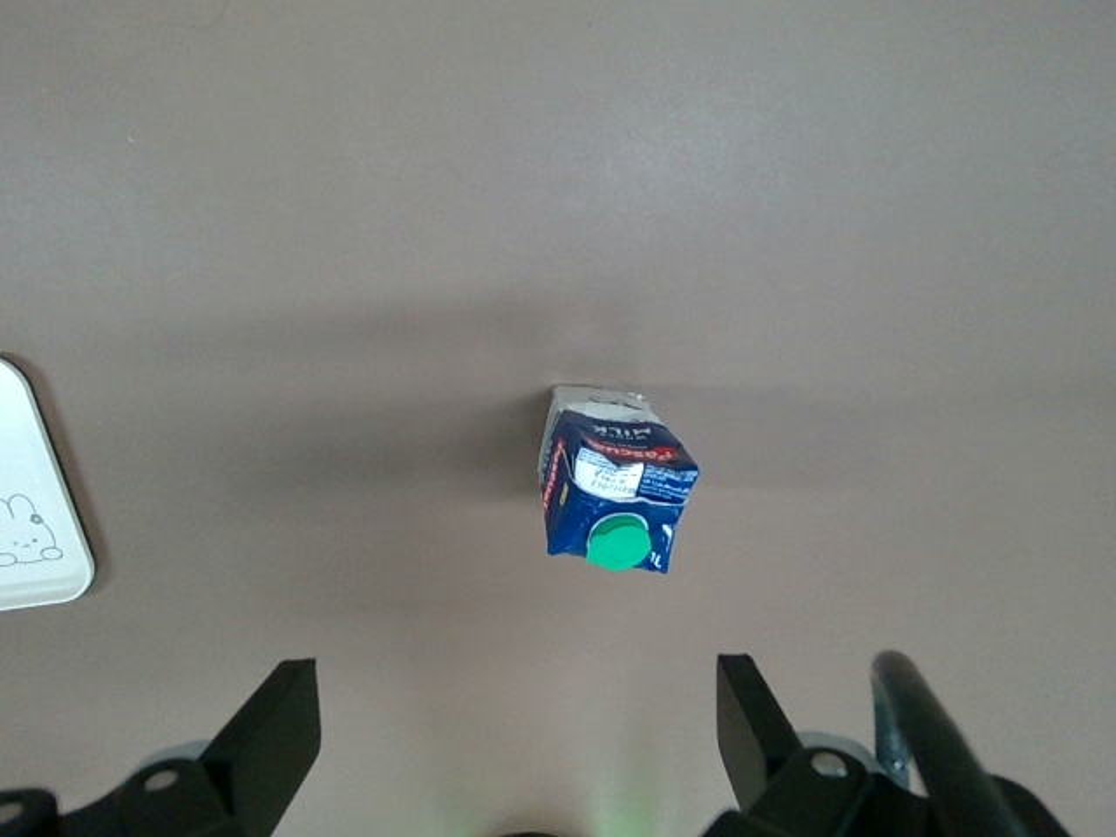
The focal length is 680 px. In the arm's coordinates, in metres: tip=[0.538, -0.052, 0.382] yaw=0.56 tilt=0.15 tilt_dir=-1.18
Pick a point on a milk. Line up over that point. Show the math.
Milk: at (614, 480)
Where the gripper would land: (555, 367)
Offset right in the image ~ 0.035 m
Offset up in the image ~ -0.020 m
Image right, in the arm's axes = (cos(yaw), sin(yaw)) = (cos(0.56), sin(0.56)) = (0.847, 0.531)
Image up, in the arm's axes = (-sin(yaw), cos(yaw)) = (-0.531, 0.847)
Move = offset right * image right + offset up * image up = 0.035 * (0.847, 0.531) + (-0.020) * (-0.531, 0.847) = (0.040, 0.002) m
Goal = tip + move = (0.538, -0.052) + (0.040, 0.002) = (0.578, -0.050) m
Distance to move = sqrt(0.040**2 + 0.002**2) = 0.040 m
Lined up to begin with (within 0.02 m)? 0.040 >= 0.02, so no
